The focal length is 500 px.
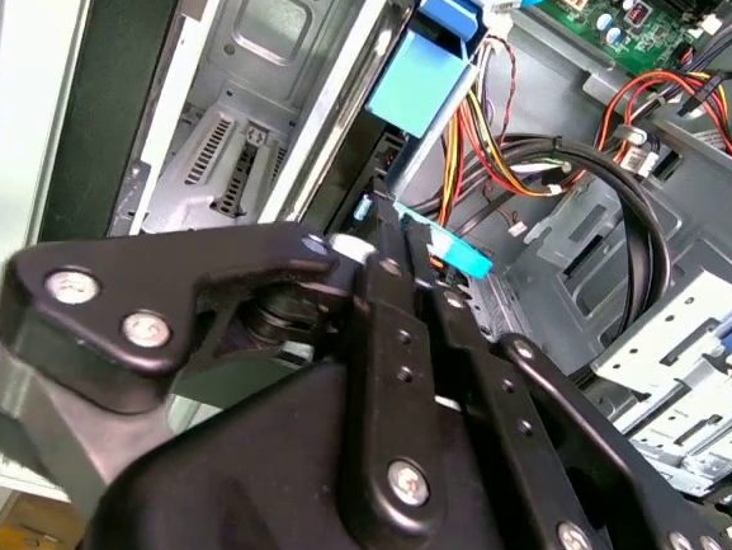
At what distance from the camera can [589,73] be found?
296mm

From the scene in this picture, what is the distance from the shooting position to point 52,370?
6.5cm

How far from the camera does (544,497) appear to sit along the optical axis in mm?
73

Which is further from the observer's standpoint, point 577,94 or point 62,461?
point 577,94

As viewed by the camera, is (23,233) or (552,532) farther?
(23,233)

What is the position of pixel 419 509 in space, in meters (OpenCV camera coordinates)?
(0.007, 0.029, 0.062)

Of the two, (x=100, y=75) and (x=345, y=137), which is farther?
(x=345, y=137)

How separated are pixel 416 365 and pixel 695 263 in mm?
204

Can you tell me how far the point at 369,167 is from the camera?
0.553ft

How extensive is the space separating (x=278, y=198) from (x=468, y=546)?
13.0 cm

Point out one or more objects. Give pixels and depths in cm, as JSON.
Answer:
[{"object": "disk", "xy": [419, 84], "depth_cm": 15.1}]

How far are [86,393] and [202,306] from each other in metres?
0.025

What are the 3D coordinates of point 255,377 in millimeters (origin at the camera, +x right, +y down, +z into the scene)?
(-43, 40, 194)

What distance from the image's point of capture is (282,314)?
109 mm

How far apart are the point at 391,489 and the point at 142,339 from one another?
0.124ft

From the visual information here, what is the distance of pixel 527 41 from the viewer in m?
0.288

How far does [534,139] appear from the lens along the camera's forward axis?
271mm

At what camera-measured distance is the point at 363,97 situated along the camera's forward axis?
15.5 centimetres
